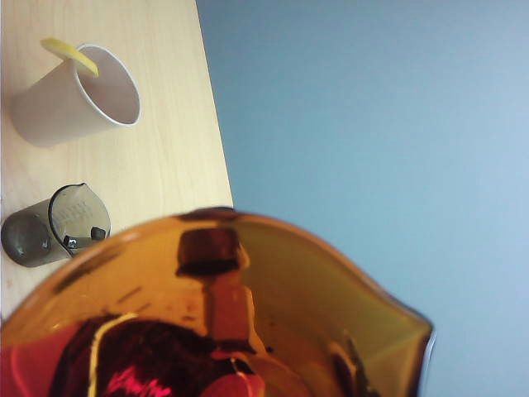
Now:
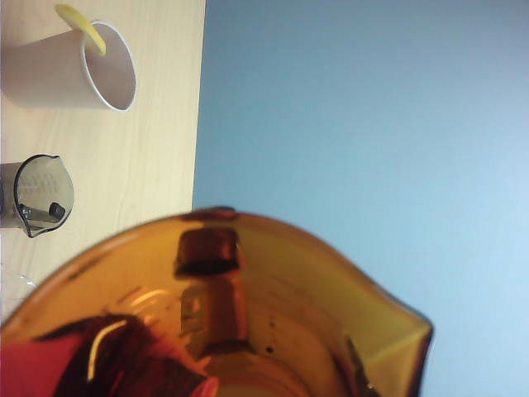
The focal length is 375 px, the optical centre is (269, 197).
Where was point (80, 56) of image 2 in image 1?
[76, 84]
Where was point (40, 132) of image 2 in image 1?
[67, 166]
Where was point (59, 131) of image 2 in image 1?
[84, 160]
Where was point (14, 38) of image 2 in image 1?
[18, 85]
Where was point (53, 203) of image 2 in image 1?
[93, 228]
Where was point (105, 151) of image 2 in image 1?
[133, 168]
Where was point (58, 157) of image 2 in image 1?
[84, 184]
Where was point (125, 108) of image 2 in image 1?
[134, 122]
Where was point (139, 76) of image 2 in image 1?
[147, 88]
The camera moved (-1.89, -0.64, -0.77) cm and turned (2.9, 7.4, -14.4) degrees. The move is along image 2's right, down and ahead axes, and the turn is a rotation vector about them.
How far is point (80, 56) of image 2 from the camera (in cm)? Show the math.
In image 1: (76, 84)
Lens distortion: small
With the camera's turn undone = (76, 84) rotated by (-2.9, -7.4, 14.4) degrees = (50, 44)
Disparity in x = 50 - 80 = -30 px
Pixels from centre = 50 - 269 = -219 px
Depth = (focal length · move right - pixels from centre · move ahead) / disparity = (375 · (-1.89) - (-219) · (-0.77)) / (-30) = (-708.75 - 168.63) / (-30) = -877.38 / (-30) = 29.2 cm
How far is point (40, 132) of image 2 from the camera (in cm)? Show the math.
In image 1: (67, 166)
Lens distortion: small
With the camera's turn undone = (67, 166) rotated by (-2.9, -7.4, 14.4) degrees = (15, 124)
Disparity in x = 15 - 40 = -25 px
Pixels from centre = 15 - 269 = -254 px
Depth = (focal length · move right - pixels from centre · move ahead) / disparity = (375 · (-1.89) - (-254) · (-0.77)) / (-25) = (-708.75 - 195.58) / (-25) = -904.33 / (-25) = 36.2 cm
